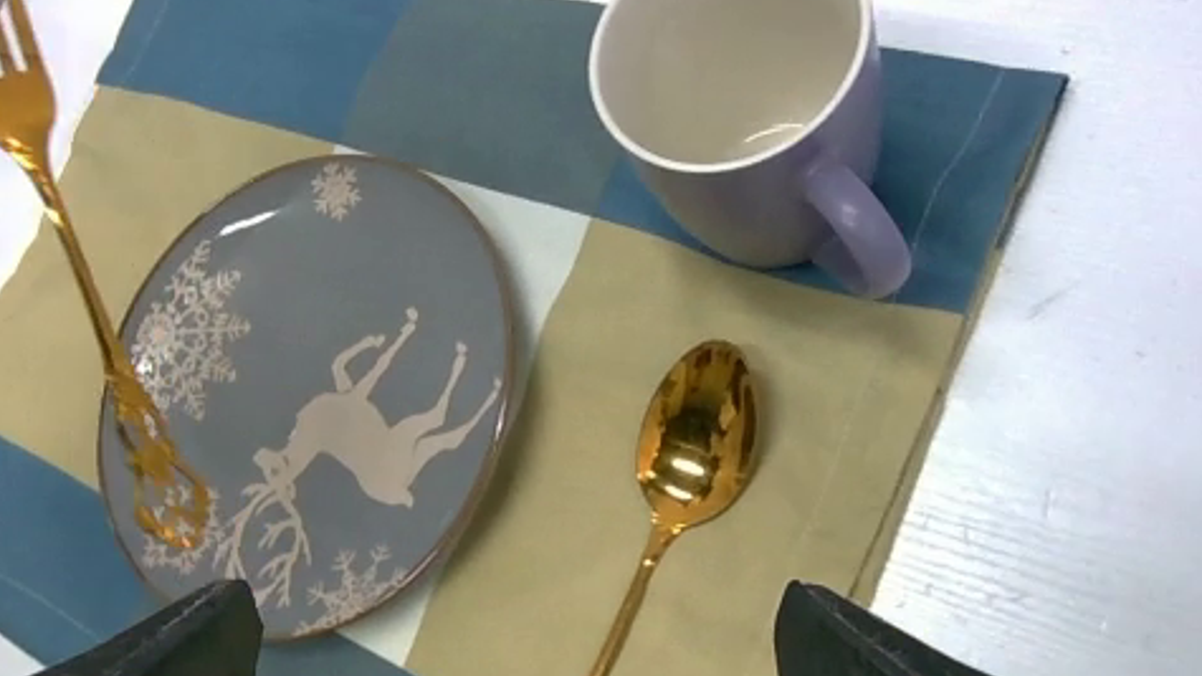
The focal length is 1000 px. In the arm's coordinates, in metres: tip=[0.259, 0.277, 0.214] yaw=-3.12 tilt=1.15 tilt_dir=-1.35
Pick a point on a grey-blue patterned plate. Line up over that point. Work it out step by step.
Grey-blue patterned plate: at (320, 338)
Spot straight below the gripper: (768, 670)
Error right in the picture ≈ -0.183 m
Error up in the picture ≈ 0.146 m
Picture right, in the arm's axes = (cos(yaw), sin(yaw)) = (cos(-3.12), sin(-3.12)) = (-1.000, -0.022)
Picture up, in the arm's axes = (-sin(yaw), cos(yaw)) = (0.022, -1.000)
Move = error right × picture right + error up × picture up = -0.183 × (-1.000, -0.022) + 0.146 × (0.022, -1.000) = (0.186, -0.142) m
Goal = tip + move = (0.259, 0.277) + (0.186, -0.142) = (0.445, 0.135) m
Length of the move = √(0.186² + (-0.142)²) = 0.234 m
Lined up already (within 0.02 m)? 0.234 ≥ 0.02, so no
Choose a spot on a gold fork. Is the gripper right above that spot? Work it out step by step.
Gold fork: at (3, 92)
Spot straight below the gripper: (768, 670)
Error right in the picture ≈ -0.178 m
Error up in the picture ≈ 0.161 m
Picture right, in the arm's axes = (cos(yaw), sin(yaw)) = (cos(-3.12), sin(-3.12)) = (-1.000, -0.022)
Picture up, in the arm's axes = (-sin(yaw), cos(yaw)) = (0.022, -1.000)
Move = error right × picture right + error up × picture up = -0.178 × (-1.000, -0.022) + 0.161 × (0.022, -1.000) = (0.182, -0.157) m
Goal = tip + move = (0.259, 0.277) + (0.182, -0.157) = (0.441, 0.120) m
Length of the move = √(0.182² + (-0.157)²) = 0.240 m
Lined up (within 0.02 m)? 0.240 ≥ 0.02, so no
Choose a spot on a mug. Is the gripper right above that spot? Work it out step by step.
Mug: at (735, 49)
Spot straight below the gripper: (768, 670)
Error right in the picture ≈ 0.013 m (measured parallel to the ground, though from here the point appears left of the landing spot)
Error up in the picture ≈ 0.195 m
Picture right, in the arm's axes = (cos(yaw), sin(yaw)) = (cos(-3.12), sin(-3.12)) = (-1.000, -0.022)
Picture up, in the arm's axes = (-sin(yaw), cos(yaw)) = (0.022, -1.000)
Move = error right × picture right + error up × picture up = 0.013 × (-1.000, -0.022) + 0.195 × (0.022, -1.000) = (-0.009, -0.195) m
Goal = tip + move = (0.259, 0.277) + (-0.009, -0.195) = (0.250, 0.082) m
Length of the move = √((-0.009)² + (-0.195)²) = 0.195 m
Lined up (within 0.02 m)? 0.195 ≥ 0.02, so no
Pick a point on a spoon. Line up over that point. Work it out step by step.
Spoon: at (697, 441)
Spot straight below the gripper: (768, 670)
Error right in the picture ≈ -0.015 m
Error up in the picture ≈ 0.075 m
Picture right, in the arm's axes = (cos(yaw), sin(yaw)) = (cos(-3.12), sin(-3.12)) = (-1.000, -0.022)
Picture up, in the arm's axes = (-sin(yaw), cos(yaw)) = (0.022, -1.000)
Move = error right × picture right + error up × picture up = -0.015 × (-1.000, -0.022) + 0.075 × (0.022, -1.000) = (0.017, -0.075) m
Goal = tip + move = (0.259, 0.277) + (0.017, -0.075) = (0.276, 0.202) m
Length of the move = √(0.017² + (-0.075)²) = 0.077 m
Lined up already (within 0.02 m)? 0.077 ≥ 0.02, so no
